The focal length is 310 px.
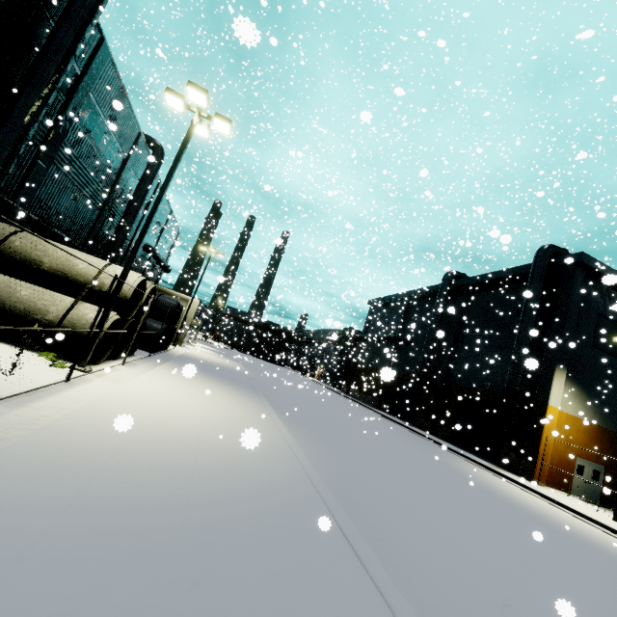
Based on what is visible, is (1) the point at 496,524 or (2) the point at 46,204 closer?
(1) the point at 496,524

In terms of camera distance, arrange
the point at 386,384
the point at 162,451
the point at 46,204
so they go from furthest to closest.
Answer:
1. the point at 386,384
2. the point at 46,204
3. the point at 162,451

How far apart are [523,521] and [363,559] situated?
32.7 ft

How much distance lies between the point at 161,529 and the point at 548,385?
964 inches

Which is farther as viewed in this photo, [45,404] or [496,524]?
[496,524]

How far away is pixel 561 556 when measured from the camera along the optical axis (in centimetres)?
835

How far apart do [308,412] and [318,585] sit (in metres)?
14.9

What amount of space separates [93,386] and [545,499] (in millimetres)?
21144

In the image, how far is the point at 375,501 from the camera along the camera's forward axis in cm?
760

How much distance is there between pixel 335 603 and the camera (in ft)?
11.0

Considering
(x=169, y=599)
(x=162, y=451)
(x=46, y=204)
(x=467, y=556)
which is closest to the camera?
(x=169, y=599)

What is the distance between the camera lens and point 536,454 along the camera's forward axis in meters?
19.5

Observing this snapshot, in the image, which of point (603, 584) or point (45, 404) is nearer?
point (45, 404)

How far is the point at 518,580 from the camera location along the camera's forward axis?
6.05 m

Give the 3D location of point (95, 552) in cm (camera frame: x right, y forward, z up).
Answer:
(-203, 295, -234)

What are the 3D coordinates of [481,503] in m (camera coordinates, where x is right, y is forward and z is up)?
(6.17, 11.00, -6.96)

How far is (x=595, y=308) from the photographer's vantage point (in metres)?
22.5

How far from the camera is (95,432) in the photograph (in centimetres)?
546

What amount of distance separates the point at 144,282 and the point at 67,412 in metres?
7.80

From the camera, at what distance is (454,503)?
983cm

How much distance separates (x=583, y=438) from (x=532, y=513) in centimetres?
1341

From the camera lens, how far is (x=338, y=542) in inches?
183

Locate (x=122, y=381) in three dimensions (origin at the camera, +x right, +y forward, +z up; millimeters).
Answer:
(-6232, 10359, -2444)
